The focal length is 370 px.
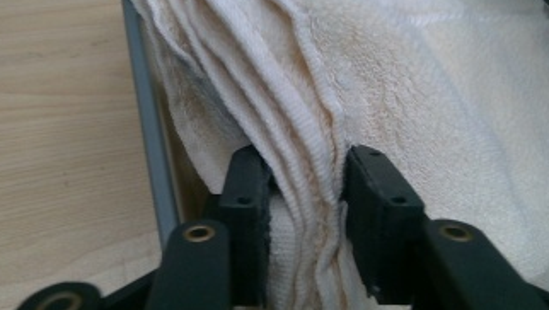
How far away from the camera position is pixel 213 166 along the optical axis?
11.3cm

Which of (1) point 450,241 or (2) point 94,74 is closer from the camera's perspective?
(1) point 450,241

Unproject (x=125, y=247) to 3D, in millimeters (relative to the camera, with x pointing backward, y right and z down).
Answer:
(-172, -70, 44)

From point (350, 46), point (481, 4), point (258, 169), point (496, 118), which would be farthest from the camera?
point (481, 4)

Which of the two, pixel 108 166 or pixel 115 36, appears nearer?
pixel 108 166

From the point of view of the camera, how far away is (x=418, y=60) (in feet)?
0.405

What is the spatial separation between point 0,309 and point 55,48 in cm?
15.2

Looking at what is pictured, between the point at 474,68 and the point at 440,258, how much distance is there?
122 mm

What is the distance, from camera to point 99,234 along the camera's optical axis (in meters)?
0.173

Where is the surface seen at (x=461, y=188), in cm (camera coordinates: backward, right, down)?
(-12.1, 6.1, 1.1)

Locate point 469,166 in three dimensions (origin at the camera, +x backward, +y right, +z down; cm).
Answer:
(-12.3, 6.5, 0.4)

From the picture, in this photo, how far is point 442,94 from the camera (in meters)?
0.124

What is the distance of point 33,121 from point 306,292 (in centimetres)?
18.4

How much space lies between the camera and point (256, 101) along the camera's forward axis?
0.094 meters

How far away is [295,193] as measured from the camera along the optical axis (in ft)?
0.313

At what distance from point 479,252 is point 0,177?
20.8 cm

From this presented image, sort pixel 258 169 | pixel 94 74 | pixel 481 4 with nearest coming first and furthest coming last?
pixel 258 169 < pixel 481 4 < pixel 94 74

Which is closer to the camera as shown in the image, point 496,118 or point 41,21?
point 496,118

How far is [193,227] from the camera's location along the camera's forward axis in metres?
0.071

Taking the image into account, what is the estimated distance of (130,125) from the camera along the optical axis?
0.671 ft

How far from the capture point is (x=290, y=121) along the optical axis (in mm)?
94

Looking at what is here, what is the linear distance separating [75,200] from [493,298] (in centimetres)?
18.1

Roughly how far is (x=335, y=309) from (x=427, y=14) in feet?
0.434
